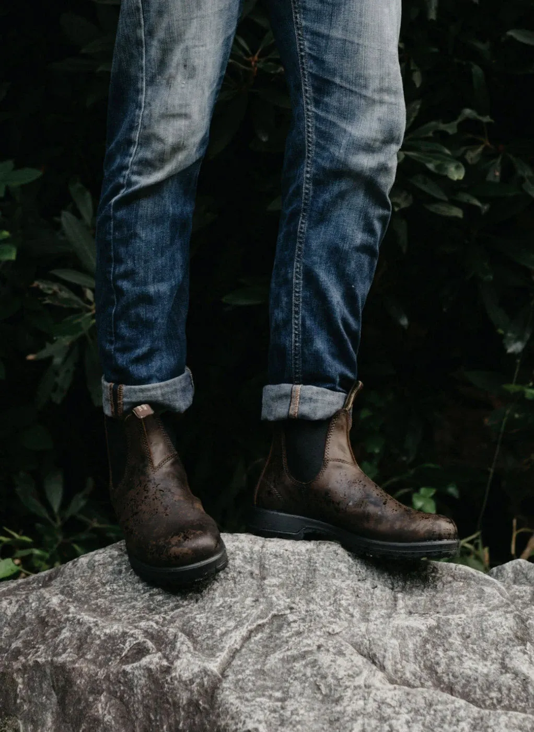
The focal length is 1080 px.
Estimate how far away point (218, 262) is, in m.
2.047
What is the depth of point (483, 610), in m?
1.387
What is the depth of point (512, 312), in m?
2.097
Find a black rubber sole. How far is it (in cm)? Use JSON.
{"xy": [344, 536], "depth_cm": 147.0}
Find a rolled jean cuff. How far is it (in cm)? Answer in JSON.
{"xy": [148, 395], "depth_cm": 143.4}
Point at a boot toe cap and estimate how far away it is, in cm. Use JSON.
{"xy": [181, 547], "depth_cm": 134.2}
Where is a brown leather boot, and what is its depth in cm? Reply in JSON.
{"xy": [344, 503], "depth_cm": 145.5}
